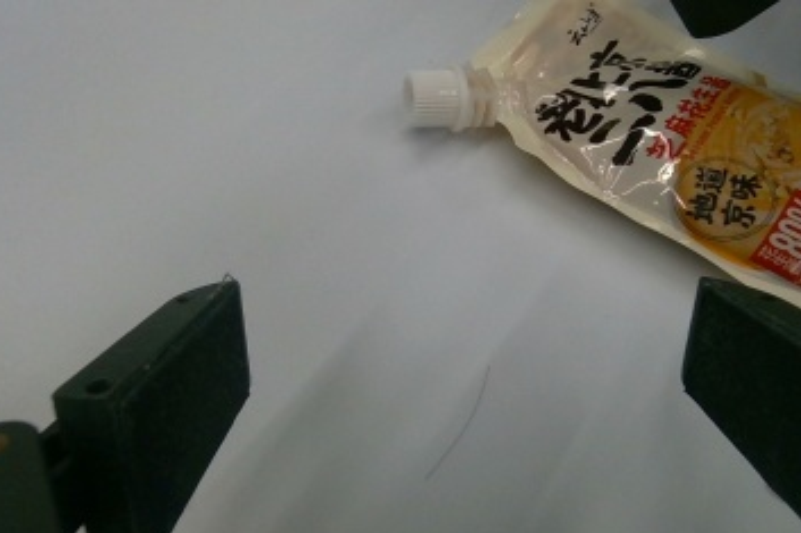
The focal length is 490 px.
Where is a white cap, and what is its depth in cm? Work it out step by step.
Location: (434, 87)
Endpoints: (405, 99), (470, 99)
Apparent span = 470 - 405 = 65 px
Physical span ≈ 2.1 cm
Distance = focal length × physical span / apparent span = 490 × 2.1 / 65 = 15.8 cm
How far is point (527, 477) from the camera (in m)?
0.112
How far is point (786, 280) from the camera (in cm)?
12.8
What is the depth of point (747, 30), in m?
0.190
